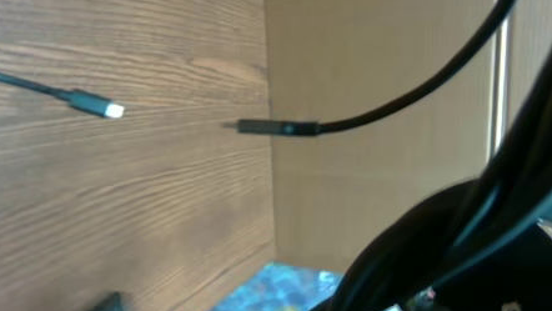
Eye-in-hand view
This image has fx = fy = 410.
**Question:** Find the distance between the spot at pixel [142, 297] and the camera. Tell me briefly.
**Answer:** Close to 55.9 centimeters.

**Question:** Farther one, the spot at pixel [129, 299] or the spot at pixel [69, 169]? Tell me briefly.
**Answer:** The spot at pixel [129, 299] is the farther one.

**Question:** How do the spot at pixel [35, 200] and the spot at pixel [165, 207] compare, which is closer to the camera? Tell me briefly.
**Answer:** Closer: the spot at pixel [35, 200]

